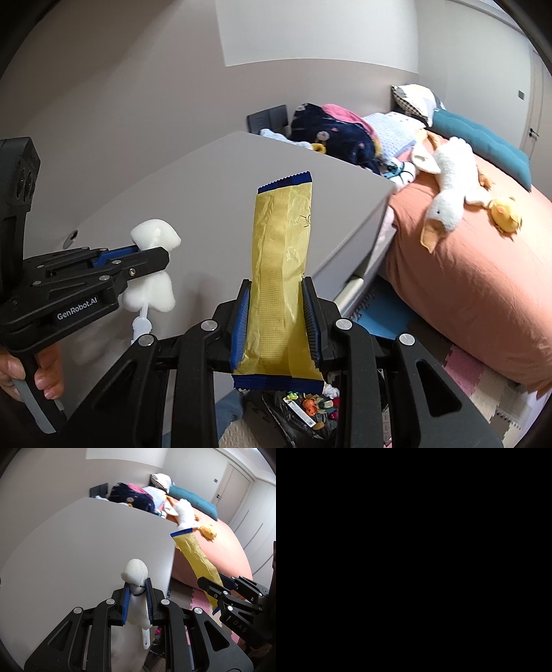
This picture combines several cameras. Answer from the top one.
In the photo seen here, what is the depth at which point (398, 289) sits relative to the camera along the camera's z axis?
2.607 feet

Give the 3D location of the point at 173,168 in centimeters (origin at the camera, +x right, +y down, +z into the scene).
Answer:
(-26.7, -16.8, 48.3)

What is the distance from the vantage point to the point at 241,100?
55.5 cm

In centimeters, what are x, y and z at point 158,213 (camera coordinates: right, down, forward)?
(-21.9, -3.6, 35.1)

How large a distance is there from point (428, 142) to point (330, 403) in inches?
62.41

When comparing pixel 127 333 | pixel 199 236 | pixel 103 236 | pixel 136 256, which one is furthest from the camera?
pixel 103 236

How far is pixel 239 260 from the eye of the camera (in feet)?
0.851

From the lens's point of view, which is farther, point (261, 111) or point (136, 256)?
point (261, 111)

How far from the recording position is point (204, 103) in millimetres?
483

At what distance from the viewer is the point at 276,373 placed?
0.079 meters

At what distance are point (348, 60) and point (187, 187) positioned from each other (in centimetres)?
100.3

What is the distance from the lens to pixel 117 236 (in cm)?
32.1

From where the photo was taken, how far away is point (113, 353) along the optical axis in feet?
0.560

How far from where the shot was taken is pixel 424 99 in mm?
1142

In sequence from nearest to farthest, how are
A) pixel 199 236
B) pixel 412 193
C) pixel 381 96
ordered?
pixel 199 236 → pixel 412 193 → pixel 381 96

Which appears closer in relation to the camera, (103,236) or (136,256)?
(136,256)

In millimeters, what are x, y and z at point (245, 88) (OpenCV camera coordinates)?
(-98, -446, 537)

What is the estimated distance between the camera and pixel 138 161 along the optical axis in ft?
1.447

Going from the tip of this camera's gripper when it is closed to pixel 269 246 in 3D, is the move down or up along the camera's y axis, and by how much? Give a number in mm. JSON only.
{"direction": "up", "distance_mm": 29}

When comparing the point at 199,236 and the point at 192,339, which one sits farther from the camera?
the point at 199,236

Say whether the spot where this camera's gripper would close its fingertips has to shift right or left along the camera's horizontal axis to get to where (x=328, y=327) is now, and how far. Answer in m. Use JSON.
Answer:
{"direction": "right", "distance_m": 0.020}

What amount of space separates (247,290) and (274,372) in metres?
0.044

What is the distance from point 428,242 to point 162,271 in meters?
0.715

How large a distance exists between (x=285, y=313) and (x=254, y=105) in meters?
0.679

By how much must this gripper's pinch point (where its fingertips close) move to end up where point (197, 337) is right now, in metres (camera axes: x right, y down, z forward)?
(-0.031, 0.003, -0.061)

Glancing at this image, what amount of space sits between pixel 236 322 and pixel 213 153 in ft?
1.667

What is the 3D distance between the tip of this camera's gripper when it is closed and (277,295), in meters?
0.026
